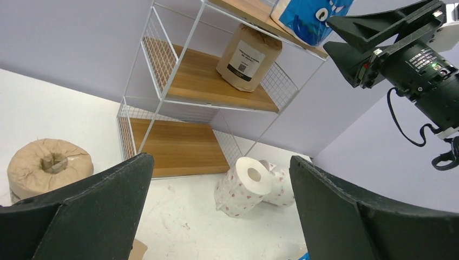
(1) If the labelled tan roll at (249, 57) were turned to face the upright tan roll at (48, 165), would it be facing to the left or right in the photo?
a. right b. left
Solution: b. left
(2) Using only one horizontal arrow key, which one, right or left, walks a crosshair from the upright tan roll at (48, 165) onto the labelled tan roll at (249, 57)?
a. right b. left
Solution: a. right
